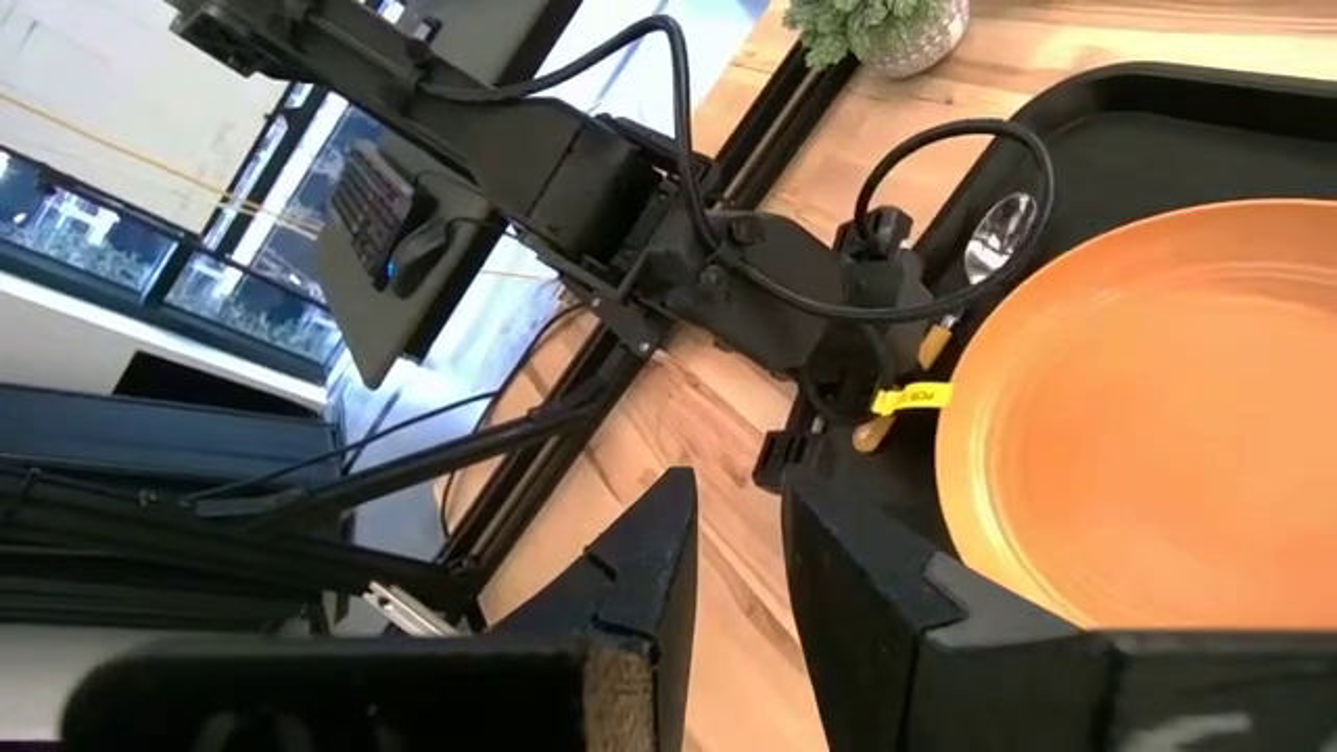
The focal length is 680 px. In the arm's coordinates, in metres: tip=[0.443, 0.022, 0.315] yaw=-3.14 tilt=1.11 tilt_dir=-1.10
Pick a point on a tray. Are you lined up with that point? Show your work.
Tray: at (1173, 136)
Going straight down, the gripper lands at: (1168, 694)
Error right in the image ≈ 0.103 m
Error up in the image ≈ 0.299 m
Image right, in the arm's axes = (cos(yaw), sin(yaw)) = (cos(-3.14), sin(-3.14)) = (-1.000, -0.002)
Image up, in the arm's axes = (-sin(yaw), cos(yaw)) = (0.002, -1.000)
Move = error right · image right + error up · image up = 0.103 · (-1.000, -0.002) + 0.299 · (0.002, -1.000) = (-0.102, -0.299) m
New position = tip + move = (0.443, 0.022) + (-0.102, -0.299) = (0.341, -0.277) m
Distance to move = √((-0.102)² + (-0.299)²) = 0.316 m
Lined up (within 0.02 m)? 0.316 ≥ 0.02, so no
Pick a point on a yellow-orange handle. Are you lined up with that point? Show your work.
Yellow-orange handle: at (870, 445)
Going straight down, the gripper lands at: (1168, 694)
Error right in the image ≈ -0.121 m
Error up in the image ≈ 0.164 m
Image right, in the arm's axes = (cos(yaw), sin(yaw)) = (cos(-3.14), sin(-3.14)) = (-1.000, -0.002)
Image up, in the arm's axes = (-sin(yaw), cos(yaw)) = (0.002, -1.000)
Move = error right · image right + error up · image up = -0.121 · (-1.000, -0.002) + 0.164 · (0.002, -1.000) = (0.121, -0.164) m
New position = tip + move = (0.443, 0.022) + (0.121, -0.164) = (0.564, -0.142) m
Distance to move = √(0.121² + (-0.164)²) = 0.204 m
Lined up (within 0.02 m)? 0.204 ≥ 0.02, so no
